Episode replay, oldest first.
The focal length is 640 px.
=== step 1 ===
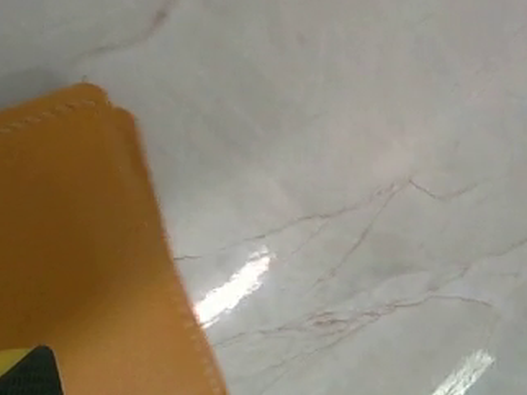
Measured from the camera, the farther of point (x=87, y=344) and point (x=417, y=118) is point (x=417, y=118).
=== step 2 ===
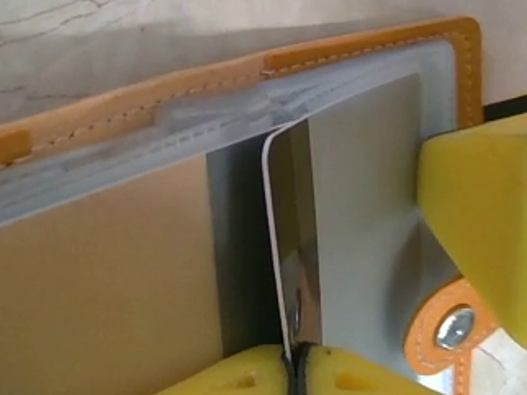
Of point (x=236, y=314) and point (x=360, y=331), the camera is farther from point (x=360, y=331).
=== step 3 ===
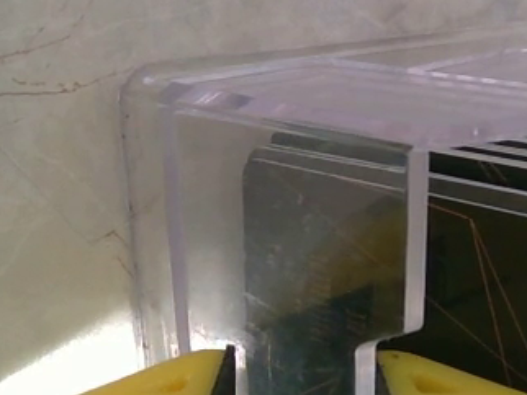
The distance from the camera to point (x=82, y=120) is 94 mm.
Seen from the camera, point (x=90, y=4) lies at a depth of 89 mm.
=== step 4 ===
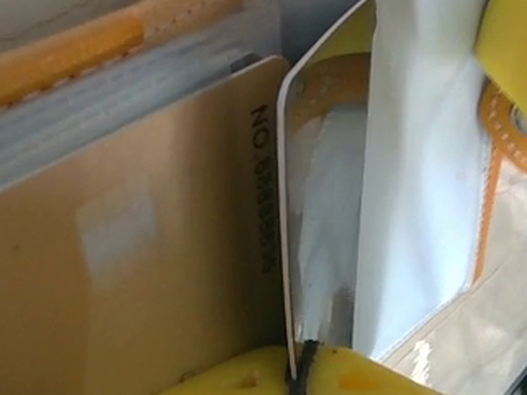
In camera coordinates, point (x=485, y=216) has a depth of 157 mm.
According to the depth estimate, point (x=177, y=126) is 67 mm from the camera.
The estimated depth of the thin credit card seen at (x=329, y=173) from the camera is 96 mm.
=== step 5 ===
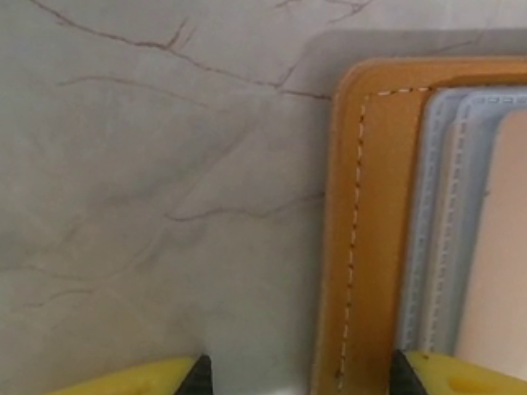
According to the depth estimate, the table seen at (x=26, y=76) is 72 mm from the camera.
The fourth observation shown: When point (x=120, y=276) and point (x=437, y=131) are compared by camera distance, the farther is point (x=437, y=131).
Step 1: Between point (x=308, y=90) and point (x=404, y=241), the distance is 57 mm.
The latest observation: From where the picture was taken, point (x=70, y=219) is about 80 mm away.
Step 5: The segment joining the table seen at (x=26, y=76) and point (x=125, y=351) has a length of 39 mm.
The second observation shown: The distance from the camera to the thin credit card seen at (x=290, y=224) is 101 mm.
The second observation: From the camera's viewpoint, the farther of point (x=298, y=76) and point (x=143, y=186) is point (x=298, y=76).
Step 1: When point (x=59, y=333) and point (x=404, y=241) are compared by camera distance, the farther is point (x=404, y=241).
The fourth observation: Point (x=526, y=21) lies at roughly 113 mm from the camera.
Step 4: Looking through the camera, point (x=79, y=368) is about 67 mm away.
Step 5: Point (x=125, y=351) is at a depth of 89 mm.
